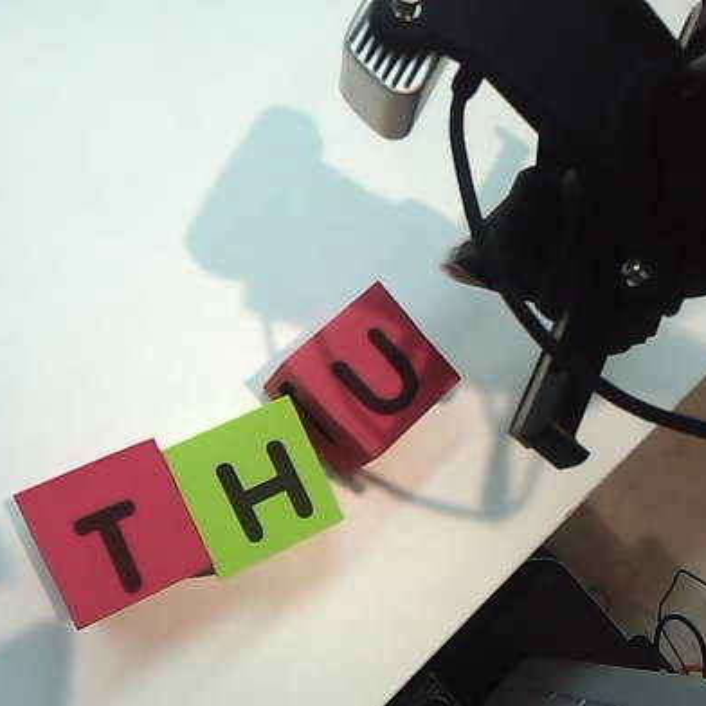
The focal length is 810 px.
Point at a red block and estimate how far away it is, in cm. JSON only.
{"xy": [368, 373], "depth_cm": 30.9}
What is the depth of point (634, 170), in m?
0.211
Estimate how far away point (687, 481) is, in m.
1.273
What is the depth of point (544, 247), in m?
0.238
